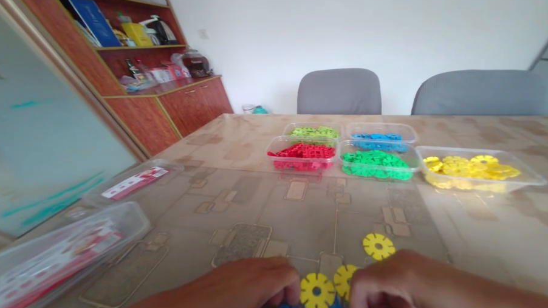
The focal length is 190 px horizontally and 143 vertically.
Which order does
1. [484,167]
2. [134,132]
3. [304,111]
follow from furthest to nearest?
[134,132] → [304,111] → [484,167]

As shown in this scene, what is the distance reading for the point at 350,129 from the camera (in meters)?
0.495

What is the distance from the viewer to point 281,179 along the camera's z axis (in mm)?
431

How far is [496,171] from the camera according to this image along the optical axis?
301 millimetres

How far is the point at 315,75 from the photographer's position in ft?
2.761

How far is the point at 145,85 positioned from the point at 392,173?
67.79 inches

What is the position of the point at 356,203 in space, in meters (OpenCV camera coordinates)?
(0.147, 0.115, 0.345)

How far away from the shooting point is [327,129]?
0.514 metres

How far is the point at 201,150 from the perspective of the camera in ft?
1.941

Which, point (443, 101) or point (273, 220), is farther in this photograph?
point (443, 101)

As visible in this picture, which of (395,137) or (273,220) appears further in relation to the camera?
(395,137)

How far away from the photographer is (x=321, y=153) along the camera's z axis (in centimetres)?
40.6

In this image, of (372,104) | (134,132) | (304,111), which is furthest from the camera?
(134,132)

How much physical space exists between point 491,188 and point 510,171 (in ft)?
0.178

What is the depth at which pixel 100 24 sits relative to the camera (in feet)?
3.531

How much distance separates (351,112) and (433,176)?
0.682 m

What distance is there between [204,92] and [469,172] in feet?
5.877

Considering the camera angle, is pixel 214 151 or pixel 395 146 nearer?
pixel 395 146

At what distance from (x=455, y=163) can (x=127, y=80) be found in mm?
1867

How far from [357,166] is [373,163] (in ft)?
0.114

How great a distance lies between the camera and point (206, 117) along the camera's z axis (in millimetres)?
1623

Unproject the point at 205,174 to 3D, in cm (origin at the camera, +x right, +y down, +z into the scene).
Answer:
(-15.4, 6.0, 48.6)

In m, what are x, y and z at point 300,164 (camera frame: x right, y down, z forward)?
(0.058, 0.027, 0.414)
